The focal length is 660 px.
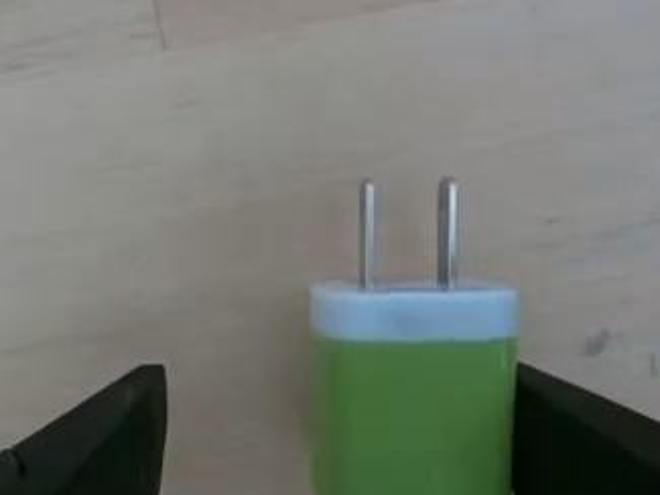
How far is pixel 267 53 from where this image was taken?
0.392ft

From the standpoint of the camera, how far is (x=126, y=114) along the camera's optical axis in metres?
0.116

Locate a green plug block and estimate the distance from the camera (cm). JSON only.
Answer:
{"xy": [411, 414], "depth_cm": 9.6}

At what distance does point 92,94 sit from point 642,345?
0.112 meters

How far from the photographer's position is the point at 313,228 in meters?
0.121

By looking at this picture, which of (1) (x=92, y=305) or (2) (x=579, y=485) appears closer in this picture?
(2) (x=579, y=485)

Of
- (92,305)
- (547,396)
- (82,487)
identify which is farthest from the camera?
(92,305)

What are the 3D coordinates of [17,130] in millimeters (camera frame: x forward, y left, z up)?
(114, 56, 21)

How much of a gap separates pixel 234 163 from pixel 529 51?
0.058 meters

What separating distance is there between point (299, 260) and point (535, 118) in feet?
0.166

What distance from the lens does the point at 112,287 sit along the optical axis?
116 mm

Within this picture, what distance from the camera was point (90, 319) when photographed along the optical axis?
11.6 cm

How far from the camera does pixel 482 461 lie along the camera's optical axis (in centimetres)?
9.8

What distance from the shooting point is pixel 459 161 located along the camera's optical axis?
12.4 centimetres

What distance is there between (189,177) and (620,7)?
0.085 metres

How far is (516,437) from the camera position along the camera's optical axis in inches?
3.92

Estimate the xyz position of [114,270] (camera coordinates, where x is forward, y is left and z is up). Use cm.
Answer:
(11.6, 3.9, -0.4)

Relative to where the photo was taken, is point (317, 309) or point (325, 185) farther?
point (325, 185)
